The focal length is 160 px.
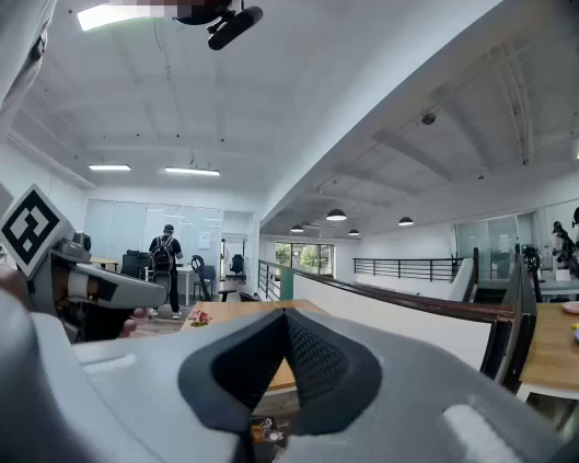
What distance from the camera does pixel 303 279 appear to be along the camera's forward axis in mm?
1656

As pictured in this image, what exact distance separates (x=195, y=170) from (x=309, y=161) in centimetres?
251.8

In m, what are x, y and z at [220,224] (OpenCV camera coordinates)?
(-1.846, -0.173, 4.236)

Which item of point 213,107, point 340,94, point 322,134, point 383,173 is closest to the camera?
point 340,94

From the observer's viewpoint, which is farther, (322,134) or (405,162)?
(405,162)

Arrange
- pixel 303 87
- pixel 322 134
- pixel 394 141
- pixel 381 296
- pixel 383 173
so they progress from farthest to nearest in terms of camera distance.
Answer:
1. pixel 383 173
2. pixel 394 141
3. pixel 303 87
4. pixel 322 134
5. pixel 381 296

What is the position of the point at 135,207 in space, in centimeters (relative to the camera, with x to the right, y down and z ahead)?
(-420.0, -63.9, 349.4)

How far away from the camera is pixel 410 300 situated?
0.652 meters

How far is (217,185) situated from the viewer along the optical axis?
4.342 m

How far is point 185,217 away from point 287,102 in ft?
11.914

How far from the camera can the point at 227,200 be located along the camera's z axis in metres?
4.390

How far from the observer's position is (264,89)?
2.183m

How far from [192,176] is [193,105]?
2.181m

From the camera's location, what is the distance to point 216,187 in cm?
432.5

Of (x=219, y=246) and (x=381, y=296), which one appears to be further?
(x=219, y=246)

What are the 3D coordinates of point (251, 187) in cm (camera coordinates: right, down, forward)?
(-111.5, -127.9, 466.6)

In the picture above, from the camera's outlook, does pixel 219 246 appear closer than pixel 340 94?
No

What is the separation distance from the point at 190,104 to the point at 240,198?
266.0cm

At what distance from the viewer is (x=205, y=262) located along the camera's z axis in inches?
154.71

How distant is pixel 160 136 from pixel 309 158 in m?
3.639

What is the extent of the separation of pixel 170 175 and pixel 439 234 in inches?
334.27

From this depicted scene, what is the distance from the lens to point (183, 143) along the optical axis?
318.7 centimetres

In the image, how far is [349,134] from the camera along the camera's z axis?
3.757 feet
